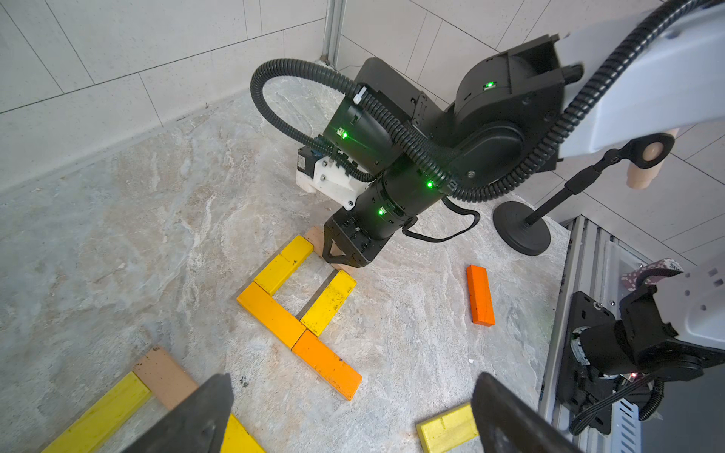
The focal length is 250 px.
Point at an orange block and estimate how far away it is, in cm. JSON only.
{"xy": [310, 350], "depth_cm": 30.1}
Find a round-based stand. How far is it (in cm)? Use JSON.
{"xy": [527, 238], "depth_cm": 48.6}
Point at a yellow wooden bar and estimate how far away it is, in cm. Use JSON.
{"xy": [449, 430], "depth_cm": 29.4}
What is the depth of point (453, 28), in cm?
51.8
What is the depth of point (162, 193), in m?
0.370
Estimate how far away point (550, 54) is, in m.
0.167
